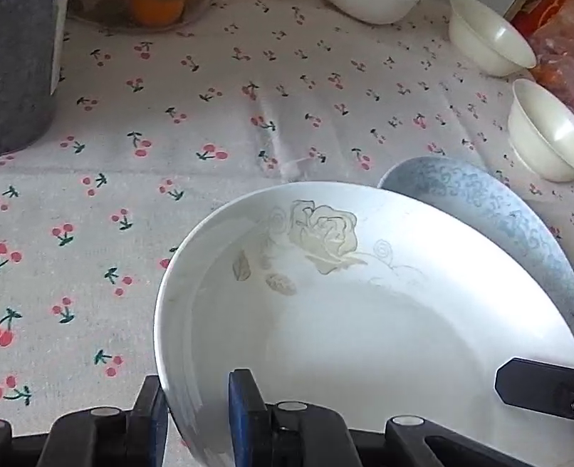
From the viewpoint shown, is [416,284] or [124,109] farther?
[124,109]

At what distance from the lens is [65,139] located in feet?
0.87

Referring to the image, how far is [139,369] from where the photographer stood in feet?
0.70

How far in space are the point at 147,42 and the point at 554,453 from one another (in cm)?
32.6

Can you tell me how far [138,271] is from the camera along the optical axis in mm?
241

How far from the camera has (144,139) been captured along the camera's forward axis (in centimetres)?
28.7

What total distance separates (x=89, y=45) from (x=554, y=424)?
33.1 centimetres

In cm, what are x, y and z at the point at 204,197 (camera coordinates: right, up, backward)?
(-4.4, 2.0, -27.9)

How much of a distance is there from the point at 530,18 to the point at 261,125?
0.71 m

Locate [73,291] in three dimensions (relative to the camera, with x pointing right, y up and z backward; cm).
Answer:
(-9.5, -2.6, -22.2)

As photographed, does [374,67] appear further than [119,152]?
Yes

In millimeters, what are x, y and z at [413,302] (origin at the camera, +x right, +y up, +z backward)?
(54, -28, -218)

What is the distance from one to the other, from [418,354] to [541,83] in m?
0.75

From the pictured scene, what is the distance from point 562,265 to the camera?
1.075 feet

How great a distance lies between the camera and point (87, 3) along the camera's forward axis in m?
0.32

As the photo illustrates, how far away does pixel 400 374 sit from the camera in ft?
0.64

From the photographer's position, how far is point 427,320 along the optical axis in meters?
0.21

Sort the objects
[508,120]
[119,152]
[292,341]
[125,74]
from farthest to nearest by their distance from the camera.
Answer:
[508,120] → [125,74] → [119,152] → [292,341]

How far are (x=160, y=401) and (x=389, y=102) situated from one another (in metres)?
0.34

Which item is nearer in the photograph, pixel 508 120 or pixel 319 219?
pixel 319 219

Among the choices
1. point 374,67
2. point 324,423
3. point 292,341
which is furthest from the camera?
point 374,67

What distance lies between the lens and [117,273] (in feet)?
0.77

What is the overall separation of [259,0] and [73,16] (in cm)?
15.9
